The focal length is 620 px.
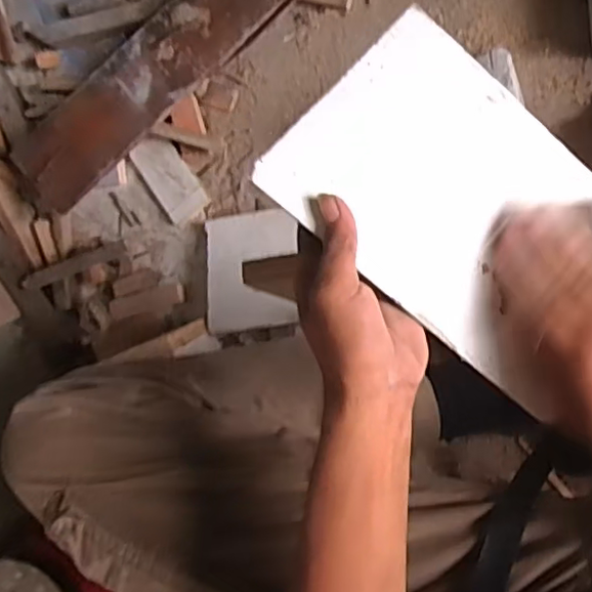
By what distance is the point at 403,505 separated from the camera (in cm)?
37.7

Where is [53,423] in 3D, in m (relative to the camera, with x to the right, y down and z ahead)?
(-0.164, 0.088, 0.531)

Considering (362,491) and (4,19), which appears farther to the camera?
(4,19)

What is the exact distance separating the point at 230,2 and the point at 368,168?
0.550 m

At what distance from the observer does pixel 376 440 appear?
0.358 m

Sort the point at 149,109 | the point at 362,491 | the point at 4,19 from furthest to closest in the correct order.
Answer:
1. the point at 4,19
2. the point at 149,109
3. the point at 362,491

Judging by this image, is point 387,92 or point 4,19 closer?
point 387,92

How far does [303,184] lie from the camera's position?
1.213ft

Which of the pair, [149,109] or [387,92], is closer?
[387,92]

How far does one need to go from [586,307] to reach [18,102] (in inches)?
34.89

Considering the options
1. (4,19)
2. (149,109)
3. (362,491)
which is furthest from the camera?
(4,19)

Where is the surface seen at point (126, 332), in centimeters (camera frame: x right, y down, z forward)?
(-20.4, 4.0, 91.7)

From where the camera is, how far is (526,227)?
365 millimetres

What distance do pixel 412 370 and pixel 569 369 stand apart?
0.094 meters

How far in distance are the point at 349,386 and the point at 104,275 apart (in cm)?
64.8

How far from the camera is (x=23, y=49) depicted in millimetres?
977

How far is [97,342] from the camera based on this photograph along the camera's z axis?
0.922 metres

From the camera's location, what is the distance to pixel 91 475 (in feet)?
1.689

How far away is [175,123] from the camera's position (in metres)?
0.872

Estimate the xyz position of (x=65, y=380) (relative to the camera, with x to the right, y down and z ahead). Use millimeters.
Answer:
(-169, 61, 567)

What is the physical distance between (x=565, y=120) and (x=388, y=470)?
52.9 cm

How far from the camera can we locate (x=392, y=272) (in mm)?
379

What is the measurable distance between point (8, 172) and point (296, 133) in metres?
0.712
